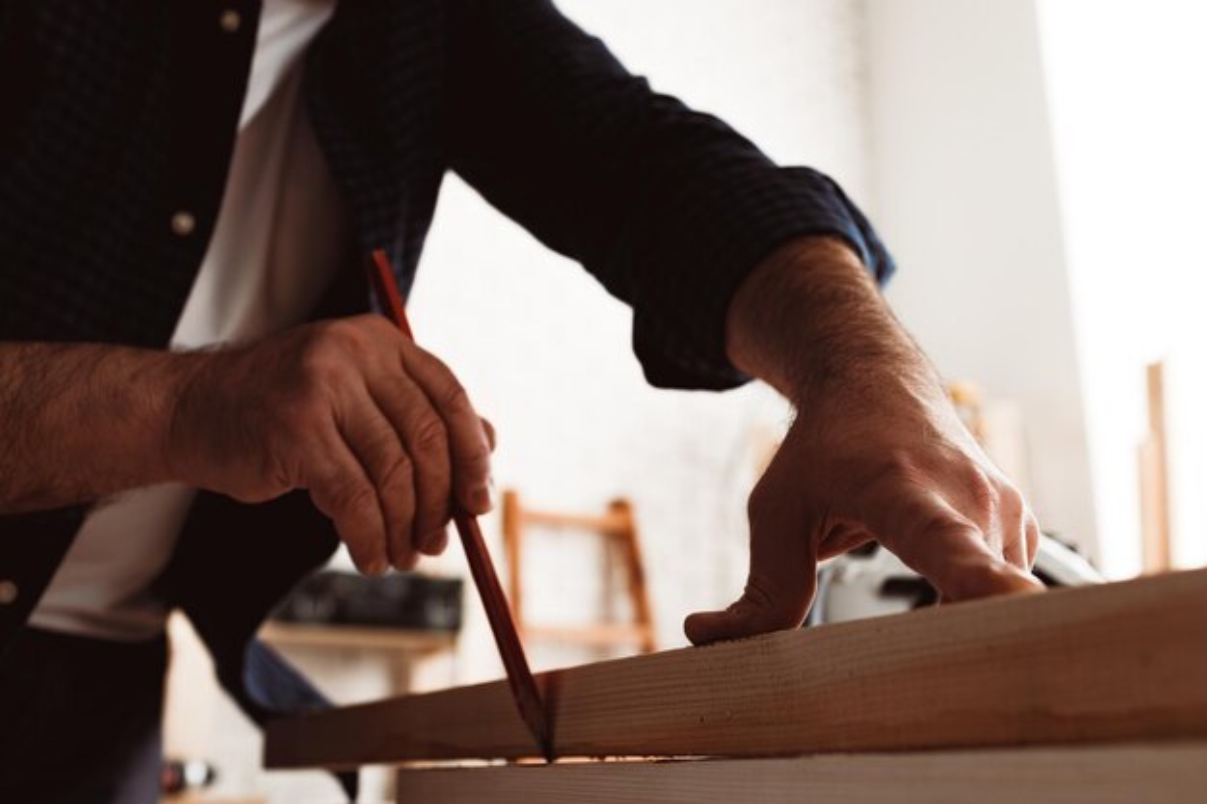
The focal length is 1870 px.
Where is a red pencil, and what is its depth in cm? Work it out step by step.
Position in the image: (477, 554)
Endpoints: (373, 253), (550, 758)
Size in the image = √((550 − 373)² + (758 − 253)²) = 535 px
Real size ≈ 16.5 cm
Depth = focal length × real size ÷ size in the image = 1870 × 16.5 ÷ 535 = 57.7 cm
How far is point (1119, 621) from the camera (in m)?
0.381
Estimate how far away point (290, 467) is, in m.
0.594
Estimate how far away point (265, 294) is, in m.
0.815
